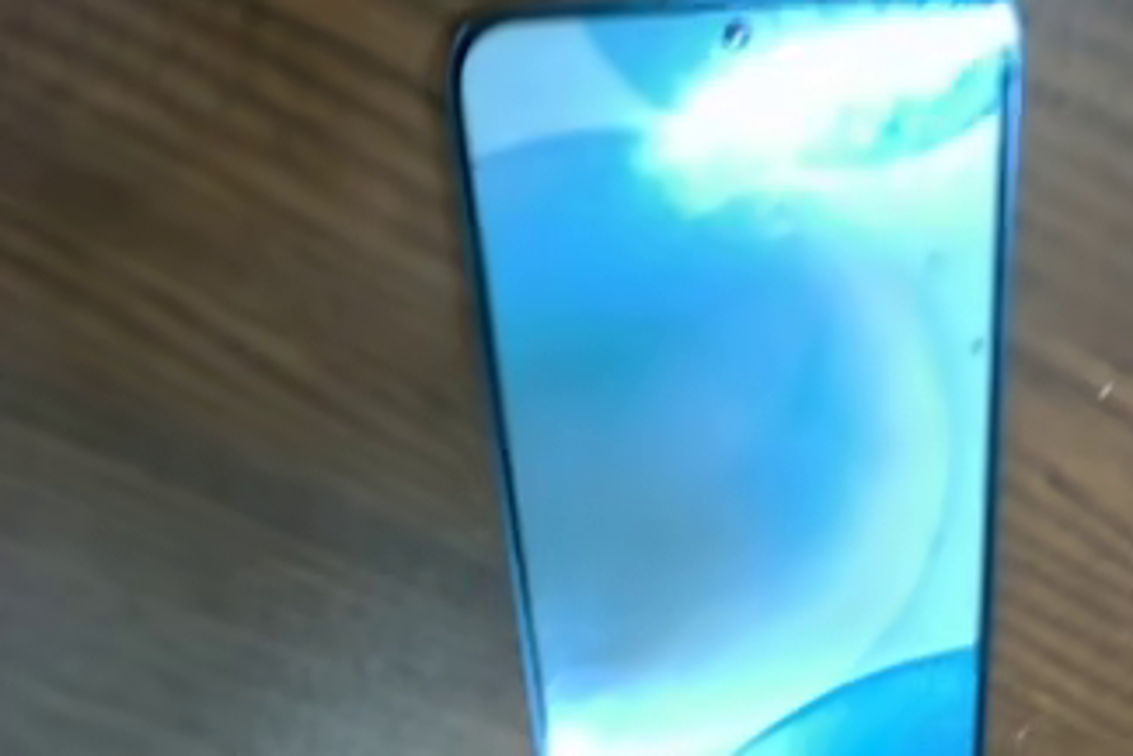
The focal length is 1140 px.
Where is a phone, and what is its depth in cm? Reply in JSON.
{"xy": [737, 141], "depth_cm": 15.0}
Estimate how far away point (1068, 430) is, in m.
0.18
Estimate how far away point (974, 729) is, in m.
0.19
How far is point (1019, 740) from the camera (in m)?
0.21
